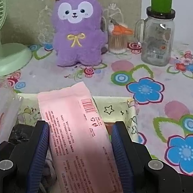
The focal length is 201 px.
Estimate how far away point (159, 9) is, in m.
0.416
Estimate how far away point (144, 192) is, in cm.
6.7
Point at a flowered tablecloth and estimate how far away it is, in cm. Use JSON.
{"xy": [179, 114], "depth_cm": 34.9}
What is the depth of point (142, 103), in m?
0.384
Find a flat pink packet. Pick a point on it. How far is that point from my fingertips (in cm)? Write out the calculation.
Where the fingertips would meet: pixel (81, 131), depth ~ 12.9 cm
Flat pink packet: pixel (78, 140), depth ~ 11.8 cm
Ahead = object depth - fingertip depth = 11.8 - 12.9 = -1.1 cm
Right of the fingertips ~ -0.2 cm
Down from the fingertips ~ 0.2 cm
Straight-line distance = sqrt(ahead**2 + right**2 + down**2) = sqrt((-1.1)**2 + (-0.2)**2 + 0.2**2) = 1.1 cm
